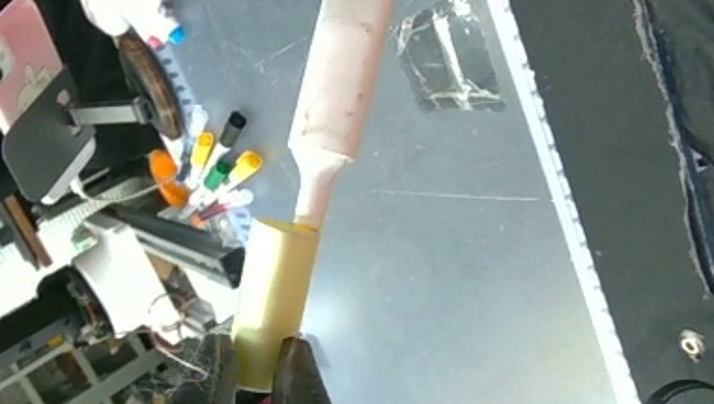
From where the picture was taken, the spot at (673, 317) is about 307 mm away.
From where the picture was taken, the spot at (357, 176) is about 452 mm away.
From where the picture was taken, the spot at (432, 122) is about 368 mm away.
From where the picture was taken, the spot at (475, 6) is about 309 mm away.
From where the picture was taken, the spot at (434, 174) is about 389 mm away.
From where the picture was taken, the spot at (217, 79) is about 542 mm away.
